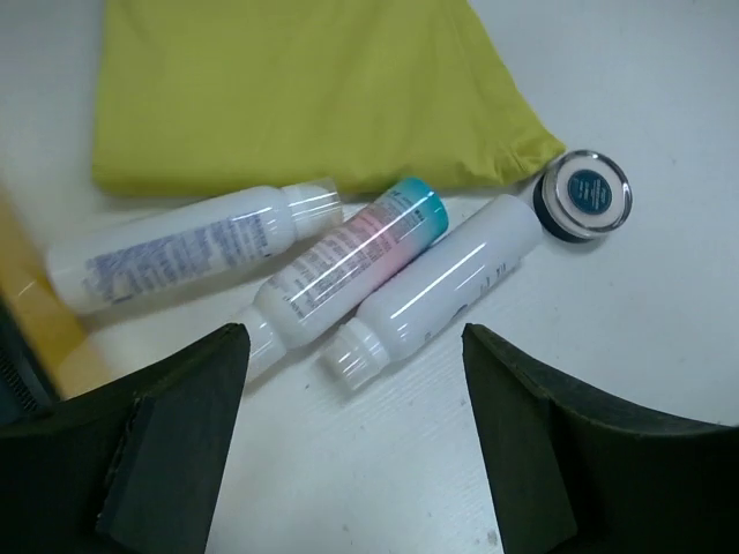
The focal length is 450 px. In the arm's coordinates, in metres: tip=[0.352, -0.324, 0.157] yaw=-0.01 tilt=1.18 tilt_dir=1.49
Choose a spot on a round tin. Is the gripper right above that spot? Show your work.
Round tin: at (583, 191)
Where the gripper would land: (332, 367)
Error right in the image ≈ 0.175 m
Error up in the image ≈ 0.124 m
Image right, in the arm's axes = (cos(yaw), sin(yaw)) = (cos(-0.01), sin(-0.01)) = (1.000, -0.010)
Image up, in the arm's axes = (-sin(yaw), cos(yaw)) = (0.010, 1.000)
Move = error right · image right + error up · image up = 0.175 · (1.000, -0.010) + 0.124 · (0.010, 1.000) = (0.176, 0.122) m
New position = tip + move = (0.352, -0.324) + (0.176, 0.122) = (0.528, -0.202) m
Distance to move = √(0.176² + 0.122²) = 0.214 m
Lined up (within 0.02 m)? 0.214 ≥ 0.02, so no
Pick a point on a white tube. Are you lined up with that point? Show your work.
White tube: at (434, 289)
Where the gripper would land: (332, 367)
Error right in the image ≈ 0.060 m
Error up in the image ≈ 0.045 m
Image right, in the arm's axes = (cos(yaw), sin(yaw)) = (cos(-0.01), sin(-0.01)) = (1.000, -0.010)
Image up, in the arm's axes = (-sin(yaw), cos(yaw)) = (0.010, 1.000)
Move = error right · image right + error up · image up = 0.060 · (1.000, -0.010) + 0.045 · (0.010, 1.000) = (0.060, 0.044) m
New position = tip + move = (0.352, -0.324) + (0.060, 0.044) = (0.412, -0.280) m
Distance to move = √(0.060² + 0.044²) = 0.074 m
Lined up (within 0.02 m)? 0.074 ≥ 0.02, so no
